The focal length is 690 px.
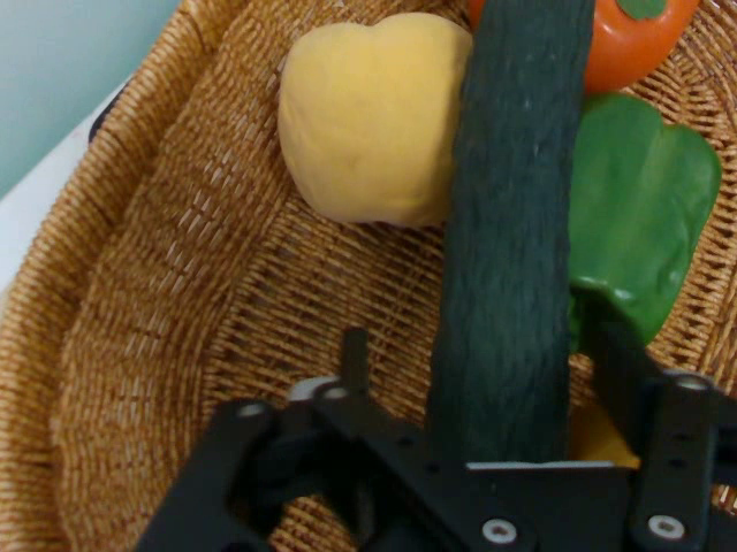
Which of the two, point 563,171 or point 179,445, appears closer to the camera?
point 563,171

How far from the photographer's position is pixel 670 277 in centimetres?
22.2

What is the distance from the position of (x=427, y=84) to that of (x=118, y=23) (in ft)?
0.57

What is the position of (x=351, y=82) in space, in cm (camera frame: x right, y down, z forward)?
(-0.5, -6.0, 21.7)

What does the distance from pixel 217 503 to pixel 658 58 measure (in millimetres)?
228

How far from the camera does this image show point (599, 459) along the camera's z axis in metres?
0.21

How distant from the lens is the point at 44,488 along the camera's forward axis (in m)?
0.21

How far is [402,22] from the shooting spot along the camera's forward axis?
0.23 metres

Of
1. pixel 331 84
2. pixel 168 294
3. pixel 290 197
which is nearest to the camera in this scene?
pixel 331 84

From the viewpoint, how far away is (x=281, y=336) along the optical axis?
0.27 meters

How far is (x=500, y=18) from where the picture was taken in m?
0.20

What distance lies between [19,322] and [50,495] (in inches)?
2.10

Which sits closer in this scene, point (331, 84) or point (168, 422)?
point (331, 84)

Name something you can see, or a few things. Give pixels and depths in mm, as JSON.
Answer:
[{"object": "yellow fruit", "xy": [369, 116], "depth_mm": 217}, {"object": "orange-red tomato", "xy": [646, 40], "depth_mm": 248}, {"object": "cucumber", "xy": [511, 231], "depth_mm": 188}, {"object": "green pepper", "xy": [639, 219], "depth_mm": 224}]

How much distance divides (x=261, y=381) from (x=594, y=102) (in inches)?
6.21

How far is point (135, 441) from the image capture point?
249 mm

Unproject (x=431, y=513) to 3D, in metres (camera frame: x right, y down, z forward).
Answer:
(0.009, 0.034, 0.099)

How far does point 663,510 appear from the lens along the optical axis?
9.9cm
